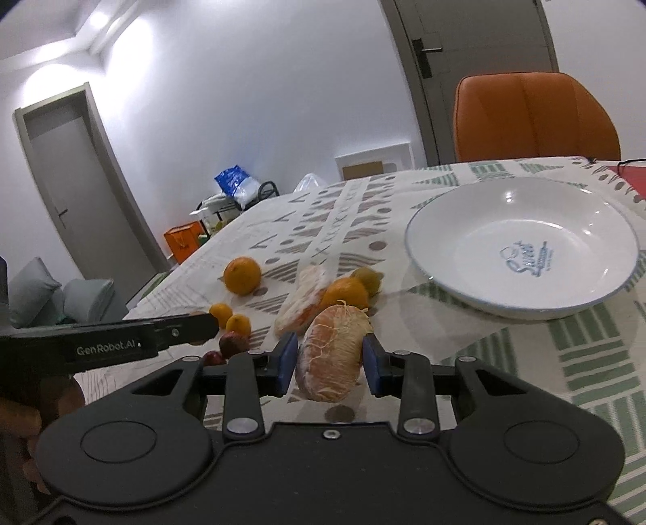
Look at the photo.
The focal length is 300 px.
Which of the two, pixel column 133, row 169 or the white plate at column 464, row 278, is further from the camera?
pixel column 133, row 169

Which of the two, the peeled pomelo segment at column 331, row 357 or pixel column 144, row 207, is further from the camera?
pixel column 144, row 207

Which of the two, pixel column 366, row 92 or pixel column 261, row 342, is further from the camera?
pixel column 366, row 92

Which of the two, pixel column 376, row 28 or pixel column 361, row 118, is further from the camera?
pixel column 361, row 118

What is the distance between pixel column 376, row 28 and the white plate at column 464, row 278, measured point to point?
1.7 metres

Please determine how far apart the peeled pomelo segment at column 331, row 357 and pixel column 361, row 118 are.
1.7 metres

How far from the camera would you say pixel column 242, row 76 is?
1.6 metres

